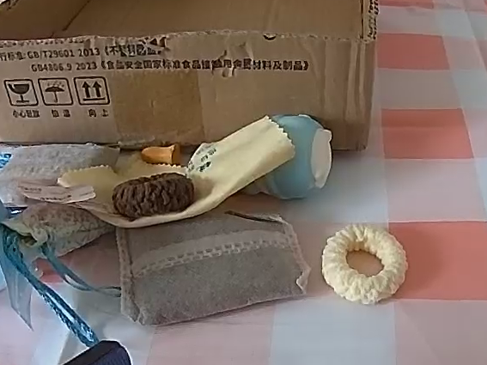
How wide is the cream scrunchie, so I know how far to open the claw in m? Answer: 0.042 metres.
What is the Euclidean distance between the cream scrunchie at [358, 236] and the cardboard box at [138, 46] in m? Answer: 0.160 metres.
